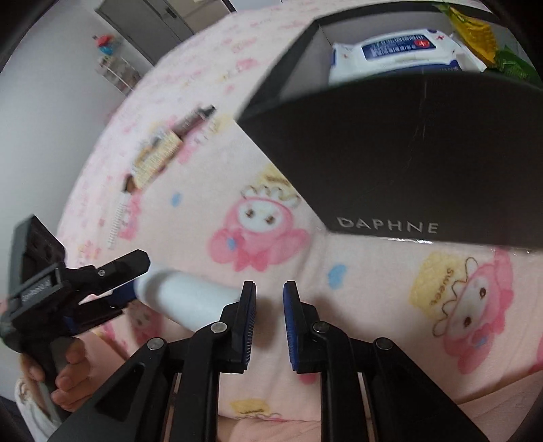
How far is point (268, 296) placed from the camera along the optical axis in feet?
0.503

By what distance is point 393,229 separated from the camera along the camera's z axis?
120 millimetres

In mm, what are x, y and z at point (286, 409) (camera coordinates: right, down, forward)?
(14, 139, 121)

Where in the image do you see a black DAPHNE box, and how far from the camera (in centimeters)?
[390, 163], 7.3 centimeters

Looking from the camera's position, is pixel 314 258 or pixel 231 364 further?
pixel 314 258

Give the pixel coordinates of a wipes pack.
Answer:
(397, 51)

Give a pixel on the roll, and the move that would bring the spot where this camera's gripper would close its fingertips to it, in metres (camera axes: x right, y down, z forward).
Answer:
(190,299), offset (-0.056, 0.010, 0.005)

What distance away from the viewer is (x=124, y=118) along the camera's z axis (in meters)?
0.609

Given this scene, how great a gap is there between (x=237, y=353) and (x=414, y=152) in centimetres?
10.2

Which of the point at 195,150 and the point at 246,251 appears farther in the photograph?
the point at 195,150

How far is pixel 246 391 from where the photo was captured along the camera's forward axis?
0.446 feet

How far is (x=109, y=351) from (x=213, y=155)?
0.316 m

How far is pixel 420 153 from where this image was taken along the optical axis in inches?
2.40

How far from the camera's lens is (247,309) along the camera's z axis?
0.093 metres

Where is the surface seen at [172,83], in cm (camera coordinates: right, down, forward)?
(-30.8, -47.9, 49.3)

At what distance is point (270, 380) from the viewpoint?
0.430ft

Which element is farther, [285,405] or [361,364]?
[285,405]

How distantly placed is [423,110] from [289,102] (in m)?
0.048

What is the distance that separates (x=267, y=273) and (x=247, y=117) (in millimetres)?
113

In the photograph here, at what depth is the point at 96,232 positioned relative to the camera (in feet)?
1.009
